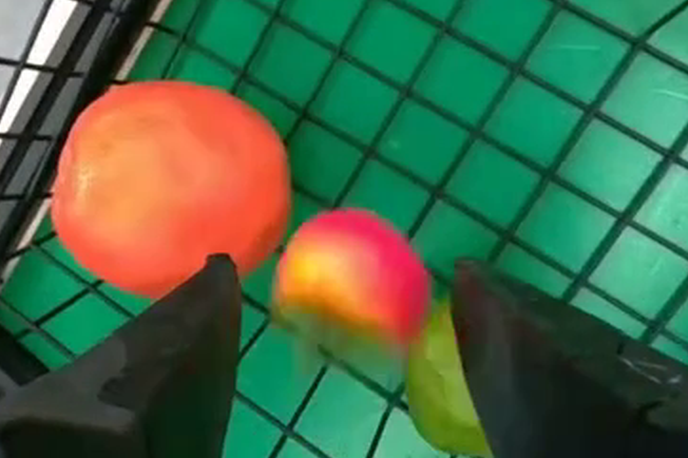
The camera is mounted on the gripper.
**If the arm swaps the places of the orange-red tomato at pixel (175, 185) and the small red-yellow fruit at pixel (348, 280), which way does the small red-yellow fruit at pixel (348, 280) travel in the image, right or left?**
left

**Does the small red-yellow fruit at pixel (348, 280) fail to be nearer the camera than the orange-red tomato at pixel (175, 185)?**
no

**In the camera view, does sliding the small red-yellow fruit at pixel (348, 280) toward the orange-red tomato at pixel (175, 185) mean moving it left or right?**
left

